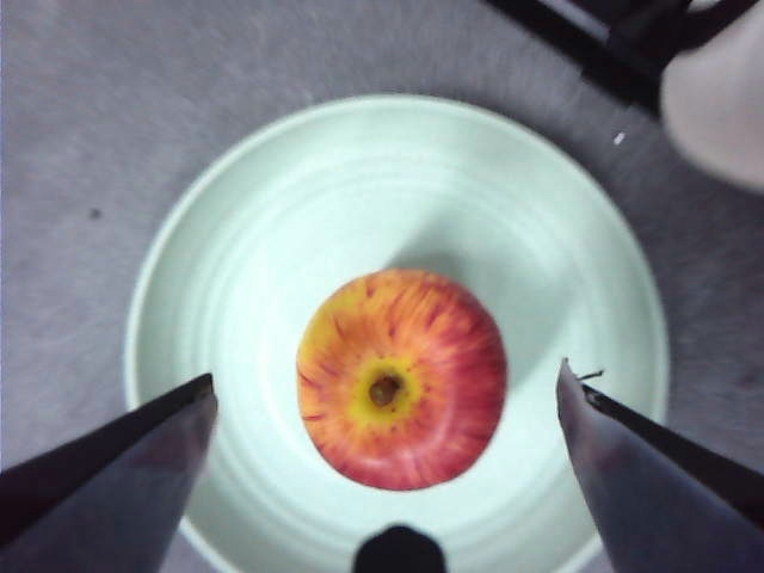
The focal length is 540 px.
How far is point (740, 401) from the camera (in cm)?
21.9
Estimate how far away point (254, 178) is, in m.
0.21
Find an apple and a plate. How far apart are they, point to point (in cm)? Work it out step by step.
Apple: pixel (401, 361), depth: about 15.5 cm
Plate: pixel (359, 185), depth: about 22.2 cm
Difference across the image: about 6.5 cm
Depth difference = 22.2 - 15.5 = 6.7 cm
Straight-line distance = sqrt(difference across the image^2 + depth difference^2) = sqrt(6.5^2 + 6.7^2) = 9.3 cm
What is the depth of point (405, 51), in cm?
22.6
